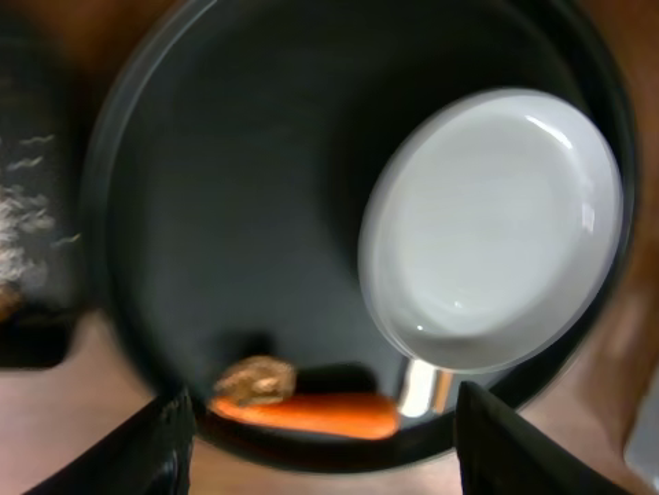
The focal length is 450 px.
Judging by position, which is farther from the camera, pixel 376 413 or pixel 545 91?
pixel 376 413

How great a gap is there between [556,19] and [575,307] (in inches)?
8.17

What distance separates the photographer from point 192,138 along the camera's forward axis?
264 mm

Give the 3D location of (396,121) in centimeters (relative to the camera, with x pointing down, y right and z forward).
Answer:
(-8.0, 4.2, 28.3)

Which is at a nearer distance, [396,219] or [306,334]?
[396,219]

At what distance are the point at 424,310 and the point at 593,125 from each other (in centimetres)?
16.9

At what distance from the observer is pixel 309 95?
26.9cm

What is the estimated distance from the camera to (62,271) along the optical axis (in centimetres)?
27.4

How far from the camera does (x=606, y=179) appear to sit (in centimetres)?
30.8

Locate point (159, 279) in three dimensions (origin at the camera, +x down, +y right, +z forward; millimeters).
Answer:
(21, -109, 286)

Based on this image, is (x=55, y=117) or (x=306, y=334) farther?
(x=306, y=334)

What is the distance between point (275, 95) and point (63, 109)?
0.390 ft

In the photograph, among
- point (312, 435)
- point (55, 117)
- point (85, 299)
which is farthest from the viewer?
point (312, 435)

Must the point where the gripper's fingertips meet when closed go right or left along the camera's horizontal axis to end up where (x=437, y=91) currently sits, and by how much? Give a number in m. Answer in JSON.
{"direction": "right", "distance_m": 0.069}

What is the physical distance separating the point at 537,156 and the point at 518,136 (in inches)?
0.86

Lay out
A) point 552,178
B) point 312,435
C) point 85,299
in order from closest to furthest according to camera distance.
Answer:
1. point 85,299
2. point 552,178
3. point 312,435

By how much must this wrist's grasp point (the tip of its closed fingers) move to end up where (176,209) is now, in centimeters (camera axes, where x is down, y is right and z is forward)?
(-5.7, -9.3, 18.0)

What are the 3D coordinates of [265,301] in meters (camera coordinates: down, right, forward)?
(0.037, -0.044, 0.305)

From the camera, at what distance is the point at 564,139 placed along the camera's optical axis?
301mm

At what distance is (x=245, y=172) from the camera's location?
0.276 m

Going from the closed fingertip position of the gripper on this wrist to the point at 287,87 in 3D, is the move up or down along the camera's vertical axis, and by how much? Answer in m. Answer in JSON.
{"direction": "up", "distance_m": 0.129}

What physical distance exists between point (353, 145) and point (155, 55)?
12.4 centimetres

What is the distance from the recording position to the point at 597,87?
29.3 cm

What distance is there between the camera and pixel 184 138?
26.3 centimetres

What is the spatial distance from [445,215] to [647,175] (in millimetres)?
163

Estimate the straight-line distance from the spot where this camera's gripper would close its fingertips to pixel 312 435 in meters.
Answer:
0.271

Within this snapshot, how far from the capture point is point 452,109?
0.913 feet
